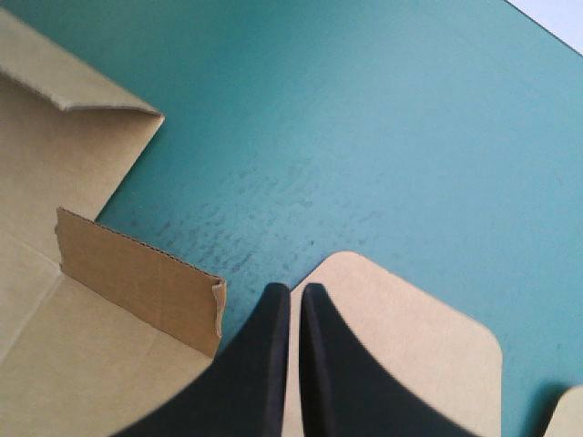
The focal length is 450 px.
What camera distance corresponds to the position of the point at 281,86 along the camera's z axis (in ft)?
0.990

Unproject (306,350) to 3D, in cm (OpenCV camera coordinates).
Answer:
(0.3, 3.3, 9.6)

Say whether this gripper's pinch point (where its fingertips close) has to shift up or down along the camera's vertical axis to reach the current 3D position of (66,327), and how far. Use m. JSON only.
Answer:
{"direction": "down", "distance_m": 0.039}

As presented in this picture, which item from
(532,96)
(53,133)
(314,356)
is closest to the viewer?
(314,356)

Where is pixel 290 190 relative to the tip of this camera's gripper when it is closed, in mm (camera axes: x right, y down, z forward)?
(-1, -36, 164)

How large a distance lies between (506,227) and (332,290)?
0.420 ft

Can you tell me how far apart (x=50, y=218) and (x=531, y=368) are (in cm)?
30.1

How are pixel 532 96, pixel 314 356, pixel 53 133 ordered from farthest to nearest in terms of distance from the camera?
pixel 532 96 → pixel 53 133 → pixel 314 356

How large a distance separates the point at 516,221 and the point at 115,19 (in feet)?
0.971

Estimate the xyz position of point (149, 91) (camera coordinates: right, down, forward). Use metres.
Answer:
(-0.089, -0.067, 0.288)

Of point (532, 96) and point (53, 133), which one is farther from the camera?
point (532, 96)

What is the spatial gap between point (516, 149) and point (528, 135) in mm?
16

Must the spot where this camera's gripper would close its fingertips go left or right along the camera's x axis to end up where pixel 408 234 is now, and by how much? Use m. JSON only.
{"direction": "right", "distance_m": 0.075}

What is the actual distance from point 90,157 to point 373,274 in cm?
18.5

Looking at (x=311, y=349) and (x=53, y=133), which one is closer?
(x=311, y=349)

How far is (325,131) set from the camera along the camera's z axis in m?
0.299

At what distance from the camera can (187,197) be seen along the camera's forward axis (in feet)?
0.905

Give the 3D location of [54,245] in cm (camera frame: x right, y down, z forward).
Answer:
(-13.2, 2.7, 25.4)

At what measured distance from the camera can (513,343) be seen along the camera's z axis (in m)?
0.283

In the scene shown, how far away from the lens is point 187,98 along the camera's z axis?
0.291 meters

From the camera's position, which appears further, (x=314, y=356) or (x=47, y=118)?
(x=47, y=118)

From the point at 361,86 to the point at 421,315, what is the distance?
156 millimetres

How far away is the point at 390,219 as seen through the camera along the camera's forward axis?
0.957ft

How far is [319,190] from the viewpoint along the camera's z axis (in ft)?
0.949

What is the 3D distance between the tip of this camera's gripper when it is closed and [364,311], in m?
0.160

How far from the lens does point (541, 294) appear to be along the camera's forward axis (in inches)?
11.56

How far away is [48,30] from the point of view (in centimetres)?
28.6
